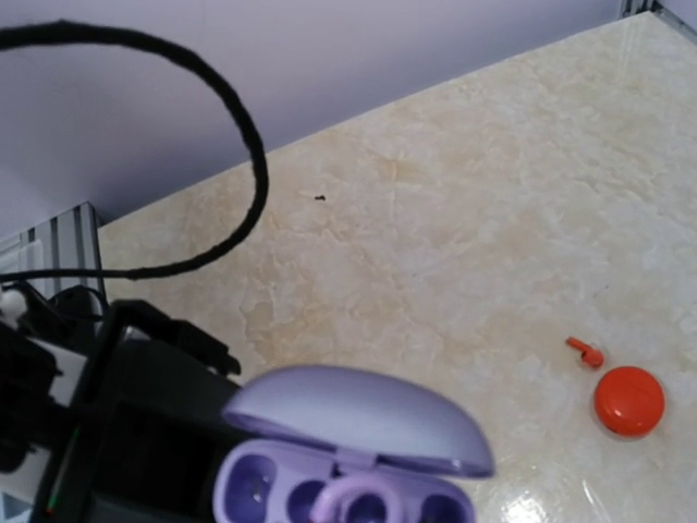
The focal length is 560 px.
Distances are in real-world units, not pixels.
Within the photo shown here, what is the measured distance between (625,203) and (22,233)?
628mm

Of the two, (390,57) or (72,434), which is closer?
(72,434)

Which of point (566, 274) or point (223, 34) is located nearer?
point (566, 274)

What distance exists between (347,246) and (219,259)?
120mm

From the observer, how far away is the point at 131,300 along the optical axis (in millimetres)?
191

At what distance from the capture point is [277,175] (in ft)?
1.810

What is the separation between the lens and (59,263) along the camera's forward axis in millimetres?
542

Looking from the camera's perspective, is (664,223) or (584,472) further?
(664,223)

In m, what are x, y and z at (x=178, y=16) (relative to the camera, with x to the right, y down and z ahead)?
(-0.152, -0.225, 0.476)

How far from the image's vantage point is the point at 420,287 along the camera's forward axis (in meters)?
0.449

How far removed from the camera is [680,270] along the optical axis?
0.413 meters

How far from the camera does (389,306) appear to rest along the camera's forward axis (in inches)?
17.48

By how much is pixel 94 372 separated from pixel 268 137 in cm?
48.2

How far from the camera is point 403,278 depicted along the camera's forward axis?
0.457 meters

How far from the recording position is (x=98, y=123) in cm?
52.2

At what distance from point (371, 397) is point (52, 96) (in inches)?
19.61

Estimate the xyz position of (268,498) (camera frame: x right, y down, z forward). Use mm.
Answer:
(-18, 55, 124)
